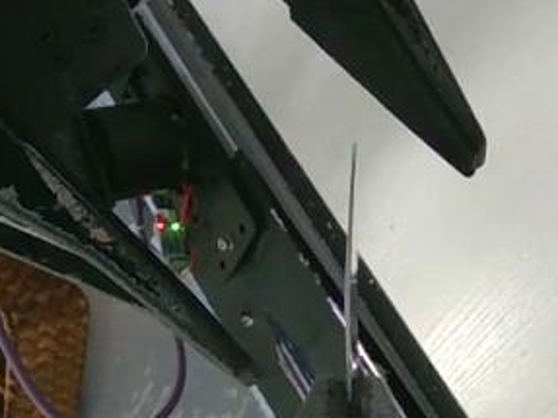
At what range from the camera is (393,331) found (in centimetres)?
45.9

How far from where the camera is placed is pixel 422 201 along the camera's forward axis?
1.391ft

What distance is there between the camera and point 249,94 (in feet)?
1.724

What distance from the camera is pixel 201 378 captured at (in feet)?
2.124

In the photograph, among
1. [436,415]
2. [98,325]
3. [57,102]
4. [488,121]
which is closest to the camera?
[57,102]

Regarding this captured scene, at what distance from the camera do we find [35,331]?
743mm

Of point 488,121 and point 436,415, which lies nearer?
point 488,121

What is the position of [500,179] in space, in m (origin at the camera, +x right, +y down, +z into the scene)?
(0.102, -0.013, 0.380)

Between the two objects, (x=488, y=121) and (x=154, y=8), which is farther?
(x=154, y=8)

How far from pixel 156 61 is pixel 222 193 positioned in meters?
0.105

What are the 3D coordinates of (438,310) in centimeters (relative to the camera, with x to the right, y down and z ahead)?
(8.3, 5.2, 42.8)

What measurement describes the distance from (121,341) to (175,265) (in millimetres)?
168

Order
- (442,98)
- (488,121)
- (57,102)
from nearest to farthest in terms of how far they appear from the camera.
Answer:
(442,98)
(57,102)
(488,121)

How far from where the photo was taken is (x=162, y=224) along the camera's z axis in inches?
23.53

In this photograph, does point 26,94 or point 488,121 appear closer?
point 26,94

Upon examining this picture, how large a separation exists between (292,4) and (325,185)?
0.976ft

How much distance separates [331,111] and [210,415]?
0.290m

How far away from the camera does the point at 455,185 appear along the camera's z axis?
40.3 cm

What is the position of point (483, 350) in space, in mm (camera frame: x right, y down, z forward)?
(103, 71, 408)

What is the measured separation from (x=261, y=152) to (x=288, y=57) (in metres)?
0.065

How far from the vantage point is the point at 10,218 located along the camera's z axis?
15.1cm

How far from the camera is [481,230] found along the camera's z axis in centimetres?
39.5

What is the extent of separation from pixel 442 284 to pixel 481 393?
0.059 meters
